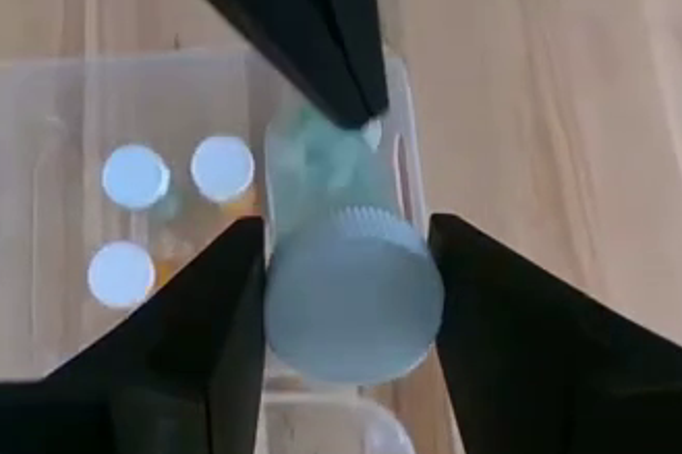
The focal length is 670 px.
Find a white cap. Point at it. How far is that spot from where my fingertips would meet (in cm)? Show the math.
Where the fingertips would meet: at (356, 242), depth ≈ 10.9 cm
White cap: at (123, 264), depth ≈ 27.3 cm
Forward = object depth - fingertip depth = 27.3 - 10.9 = 16.4 cm
Right of the fingertips ≈ -7.9 cm
Down from the fingertips ≈ 3.7 cm
Distance = sqrt(forward^2 + right^2 + down^2) = sqrt(16.4^2 + (-7.9)^2 + 3.7^2) = 18.6 cm
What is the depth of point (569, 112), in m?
0.352
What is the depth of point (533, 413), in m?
0.067
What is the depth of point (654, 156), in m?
0.345
